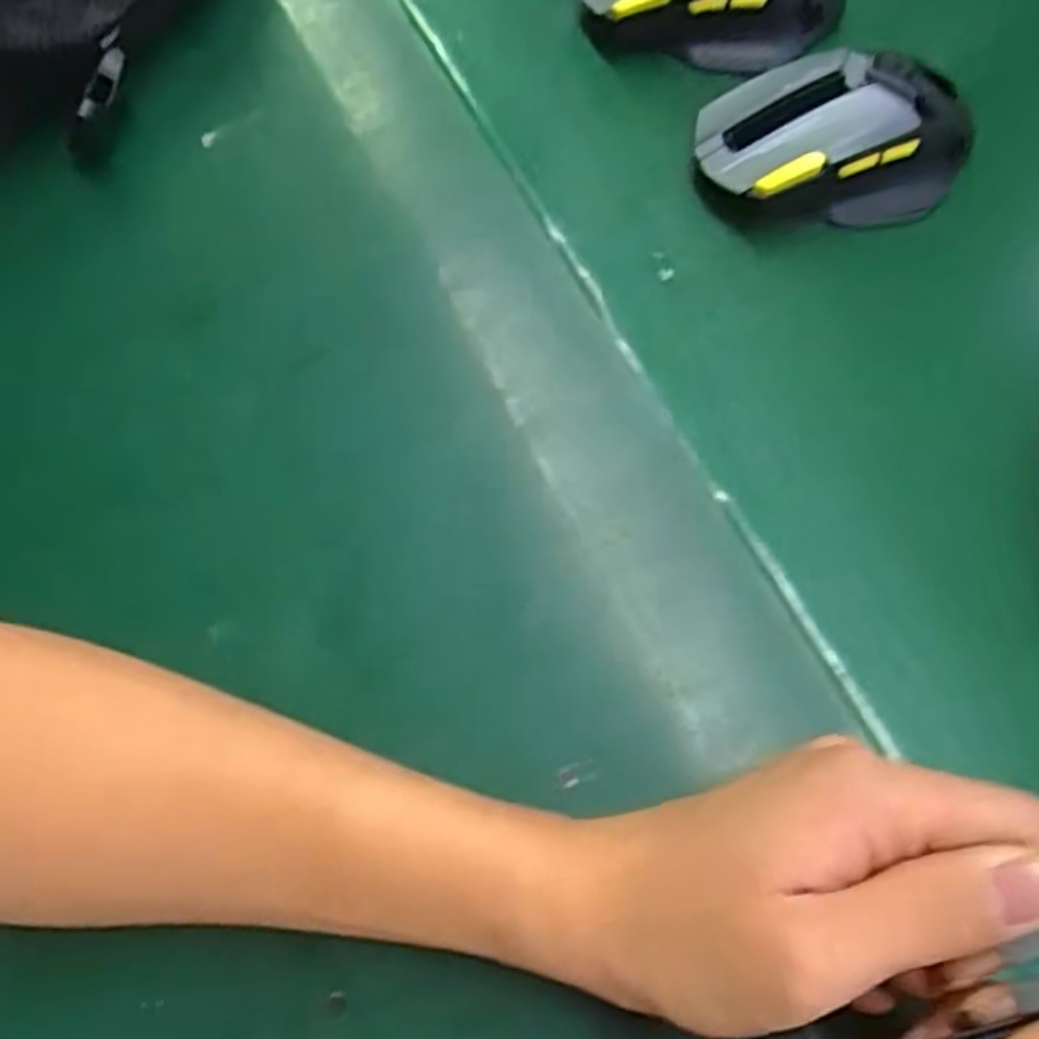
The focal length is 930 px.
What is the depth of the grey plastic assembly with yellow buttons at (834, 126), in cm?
37.8
